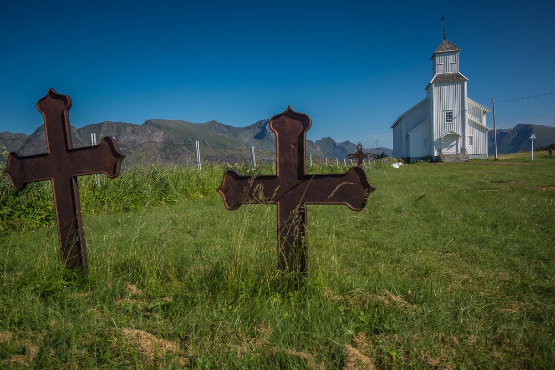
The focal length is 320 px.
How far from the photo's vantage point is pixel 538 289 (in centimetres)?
247

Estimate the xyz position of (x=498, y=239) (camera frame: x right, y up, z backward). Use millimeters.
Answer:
(2749, -676, -3963)

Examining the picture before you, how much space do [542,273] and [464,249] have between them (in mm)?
898

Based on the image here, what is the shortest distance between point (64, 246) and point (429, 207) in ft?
19.8

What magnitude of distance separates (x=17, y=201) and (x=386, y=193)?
8156mm

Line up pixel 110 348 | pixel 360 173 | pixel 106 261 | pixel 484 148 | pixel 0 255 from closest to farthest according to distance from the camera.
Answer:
1. pixel 110 348
2. pixel 360 173
3. pixel 106 261
4. pixel 0 255
5. pixel 484 148

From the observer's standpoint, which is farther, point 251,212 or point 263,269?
point 251,212

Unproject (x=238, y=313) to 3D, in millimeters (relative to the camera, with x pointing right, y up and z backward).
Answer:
(-255, -836, -2054)

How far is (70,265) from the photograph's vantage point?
2.82m

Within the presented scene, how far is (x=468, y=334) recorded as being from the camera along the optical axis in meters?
1.84

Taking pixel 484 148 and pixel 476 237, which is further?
pixel 484 148

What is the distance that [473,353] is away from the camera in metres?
1.67

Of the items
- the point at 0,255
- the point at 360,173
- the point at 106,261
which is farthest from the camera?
the point at 0,255

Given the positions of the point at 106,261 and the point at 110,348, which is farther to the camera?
the point at 106,261

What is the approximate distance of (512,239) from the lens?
3.92m

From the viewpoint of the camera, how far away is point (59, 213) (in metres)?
2.86

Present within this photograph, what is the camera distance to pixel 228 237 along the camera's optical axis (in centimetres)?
420

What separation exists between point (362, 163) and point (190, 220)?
13805 millimetres

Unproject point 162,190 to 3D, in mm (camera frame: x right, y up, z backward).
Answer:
(-2894, -140, -7969)

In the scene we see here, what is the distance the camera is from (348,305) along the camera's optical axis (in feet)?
7.02

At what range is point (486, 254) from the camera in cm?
346

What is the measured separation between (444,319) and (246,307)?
1.25 meters

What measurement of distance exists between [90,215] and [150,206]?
4.55 ft
